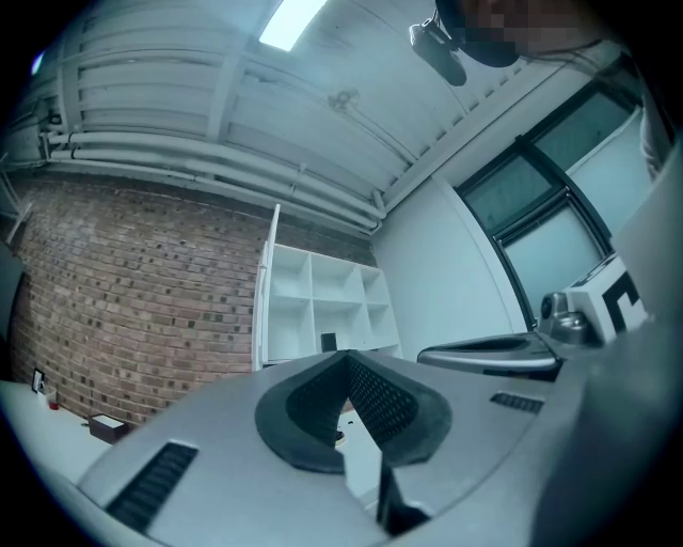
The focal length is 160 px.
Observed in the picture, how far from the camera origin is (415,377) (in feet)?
0.21

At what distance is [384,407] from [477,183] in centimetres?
215.0

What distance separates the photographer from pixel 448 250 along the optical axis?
48.24 inches

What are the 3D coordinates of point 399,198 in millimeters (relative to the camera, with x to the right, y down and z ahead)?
(620, -819, 1648)

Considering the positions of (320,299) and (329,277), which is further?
(329,277)

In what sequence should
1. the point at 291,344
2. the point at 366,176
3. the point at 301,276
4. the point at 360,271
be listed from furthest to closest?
1. the point at 366,176
2. the point at 360,271
3. the point at 301,276
4. the point at 291,344

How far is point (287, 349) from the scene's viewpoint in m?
0.90

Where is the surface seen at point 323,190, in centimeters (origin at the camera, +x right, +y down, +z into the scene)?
(-16.8, -68.5, 127.0)

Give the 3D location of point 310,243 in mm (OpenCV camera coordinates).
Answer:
(-318, -271, 1485)

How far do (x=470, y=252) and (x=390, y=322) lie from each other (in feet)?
2.78

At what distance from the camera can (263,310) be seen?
1.541 ft

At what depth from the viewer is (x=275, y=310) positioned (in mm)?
968

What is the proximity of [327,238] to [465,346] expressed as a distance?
160.7 centimetres

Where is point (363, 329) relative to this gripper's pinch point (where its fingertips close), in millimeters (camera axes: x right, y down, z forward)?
(128, 348, 966)

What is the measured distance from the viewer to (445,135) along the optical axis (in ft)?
3.79

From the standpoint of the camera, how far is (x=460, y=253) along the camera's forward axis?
44.84 inches

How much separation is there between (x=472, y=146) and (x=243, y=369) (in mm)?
2520

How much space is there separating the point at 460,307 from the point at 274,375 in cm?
140.2

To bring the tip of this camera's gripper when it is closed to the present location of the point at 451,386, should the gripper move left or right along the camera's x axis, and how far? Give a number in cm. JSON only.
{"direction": "right", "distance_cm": 3.7}

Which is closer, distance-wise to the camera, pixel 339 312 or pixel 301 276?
pixel 301 276

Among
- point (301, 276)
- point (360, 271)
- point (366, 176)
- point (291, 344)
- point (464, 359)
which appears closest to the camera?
point (464, 359)

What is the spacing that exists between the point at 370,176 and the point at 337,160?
412mm

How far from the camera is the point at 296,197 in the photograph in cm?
128.3

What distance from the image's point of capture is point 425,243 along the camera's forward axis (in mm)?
1427

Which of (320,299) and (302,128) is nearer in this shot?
(320,299)

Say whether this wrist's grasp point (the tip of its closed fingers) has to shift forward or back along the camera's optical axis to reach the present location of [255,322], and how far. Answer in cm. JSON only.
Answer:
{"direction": "forward", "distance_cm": 68.3}

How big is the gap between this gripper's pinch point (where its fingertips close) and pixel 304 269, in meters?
0.98
